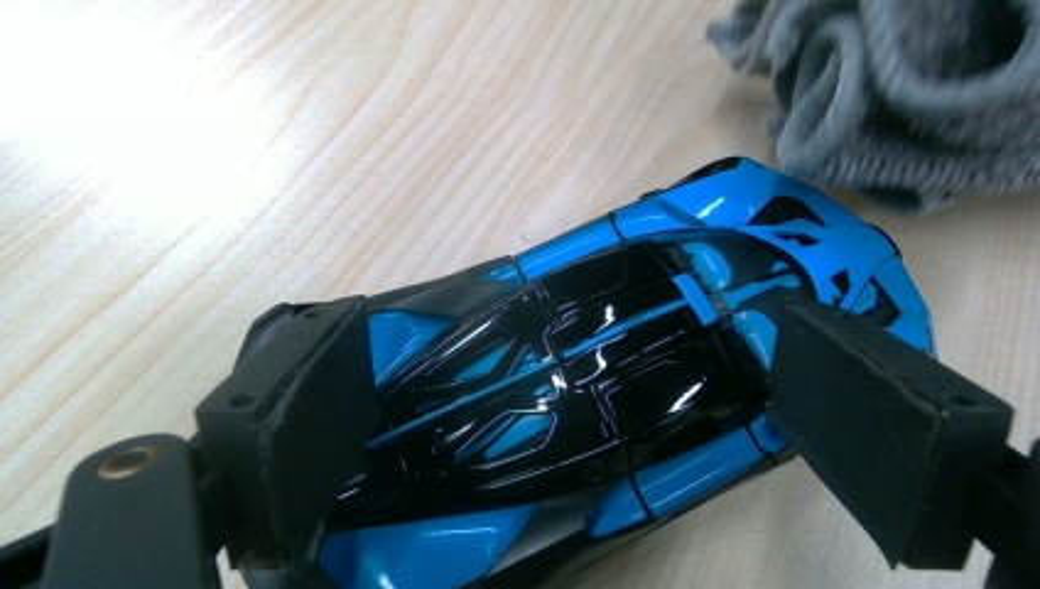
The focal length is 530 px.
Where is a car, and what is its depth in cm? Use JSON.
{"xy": [572, 361], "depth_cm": 10.4}
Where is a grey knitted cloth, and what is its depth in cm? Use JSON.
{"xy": [903, 74], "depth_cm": 10.5}
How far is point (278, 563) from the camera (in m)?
0.065
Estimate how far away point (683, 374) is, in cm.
10.4
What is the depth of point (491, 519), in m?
0.093
